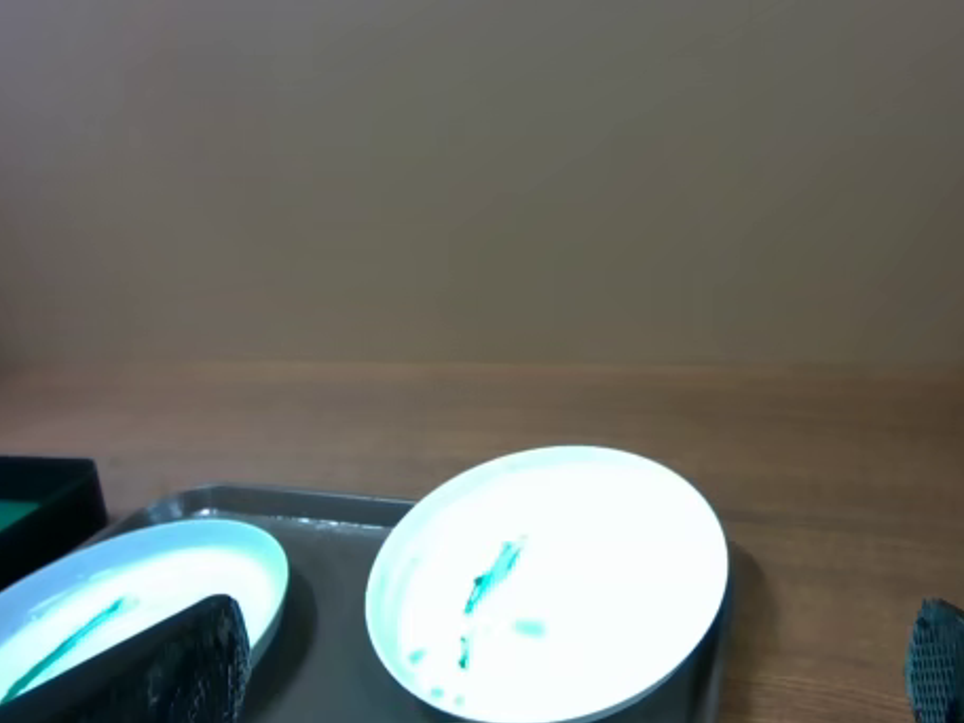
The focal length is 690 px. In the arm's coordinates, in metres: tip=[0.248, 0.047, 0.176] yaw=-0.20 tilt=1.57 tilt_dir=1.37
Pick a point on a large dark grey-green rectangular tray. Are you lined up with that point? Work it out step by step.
Large dark grey-green rectangular tray: pixel (326, 700)
Going straight down, the gripper lands: below the image
Gap right in the image ≈ -0.139 m
Gap up in the image ≈ 0.157 m
Image right, in the arm's axes = (cos(yaw), sin(yaw)) = (cos(-0.20), sin(-0.20)) = (0.980, -0.199)
Image up, in the arm's axes = (-sin(yaw), cos(yaw)) = (0.199, 0.980)
Move = gap right × image right + gap up × image up = -0.139 × (0.980, -0.199) + 0.157 × (0.199, 0.980) = (-0.105, 0.182) m
Target = tip + move = (0.248, 0.047) + (-0.105, 0.182) = (0.143, 0.229) m
Length of the move = √((-0.105)² + 0.182²) = 0.210 m
Lined up (within 0.02 m)? 0.210 ≥ 0.02, so no
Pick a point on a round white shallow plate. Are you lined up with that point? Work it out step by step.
Round white shallow plate: pixel (548, 580)
Going straight down, the gripper lands: below the image
Gap right in the image ≈ -0.034 m
Gap up in the image ≈ 0.215 m
Image right, in the arm's axes = (cos(yaw), sin(yaw)) = (cos(-0.20), sin(-0.20)) = (0.980, -0.199)
Image up, in the arm's axes = (-sin(yaw), cos(yaw)) = (0.199, 0.980)
Move = gap right × image right + gap up × image up = -0.034 × (0.980, -0.199) + 0.215 × (0.199, 0.980) = (0.009, 0.217) m
Target = tip + move = (0.248, 0.047) + (0.009, 0.217) = (0.257, 0.264) m
Length of the move = √(0.009² + 0.217²) = 0.217 m
Lined up (within 0.02 m)? 0.217 ≥ 0.02, so no
